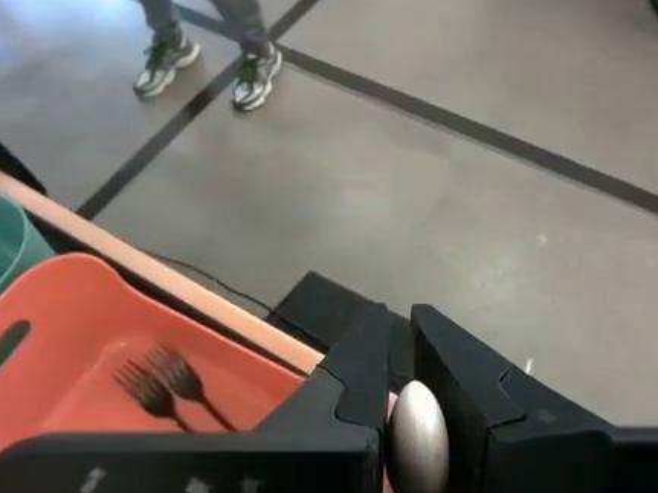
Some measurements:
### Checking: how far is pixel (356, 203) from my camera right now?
Around 154 centimeters

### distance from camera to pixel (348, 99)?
Around 177 centimeters

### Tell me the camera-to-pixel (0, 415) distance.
Around 40 centimeters

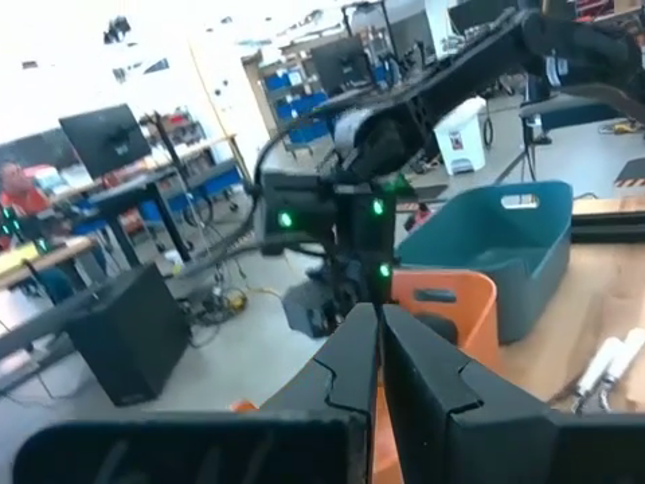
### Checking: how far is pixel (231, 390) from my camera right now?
Around 214 centimeters

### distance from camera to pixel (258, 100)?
Around 535 centimeters

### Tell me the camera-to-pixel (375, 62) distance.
Around 468 centimeters

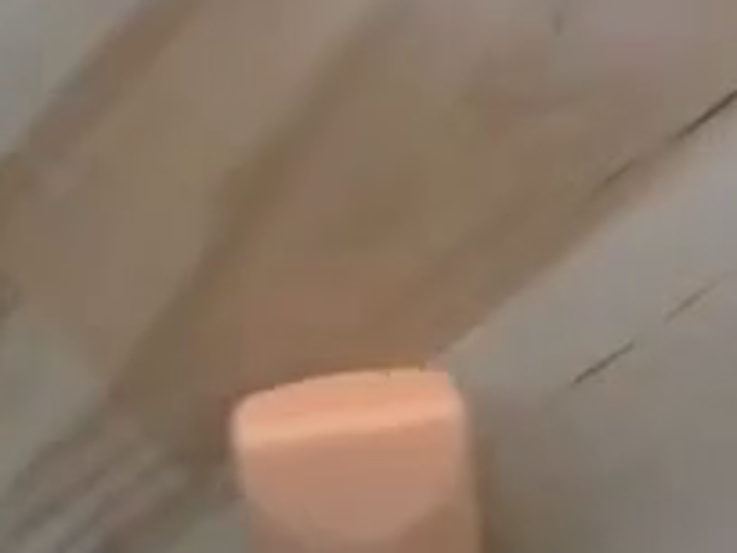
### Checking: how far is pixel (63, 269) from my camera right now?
Around 9 centimeters

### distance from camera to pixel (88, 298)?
Around 9 centimeters

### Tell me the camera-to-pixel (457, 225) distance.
Around 9 centimeters

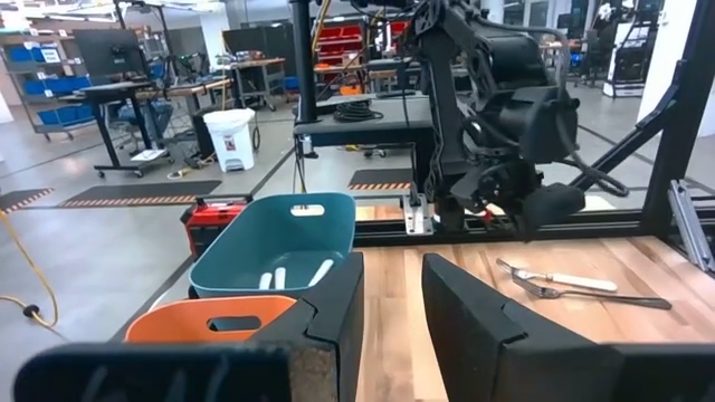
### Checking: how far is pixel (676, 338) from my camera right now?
Around 43 centimeters

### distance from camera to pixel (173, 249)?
Around 246 centimeters

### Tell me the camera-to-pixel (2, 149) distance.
Around 476 centimeters

